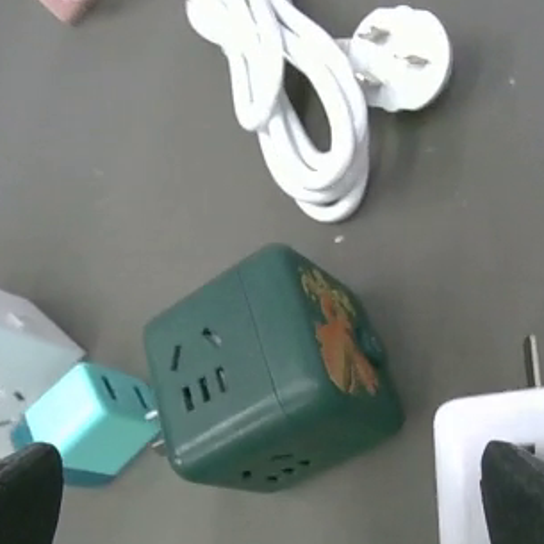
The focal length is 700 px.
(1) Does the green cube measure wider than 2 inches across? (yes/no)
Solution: yes
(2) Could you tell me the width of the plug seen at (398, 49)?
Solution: about 1.3 inches
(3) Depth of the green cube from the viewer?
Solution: about 7.6 inches
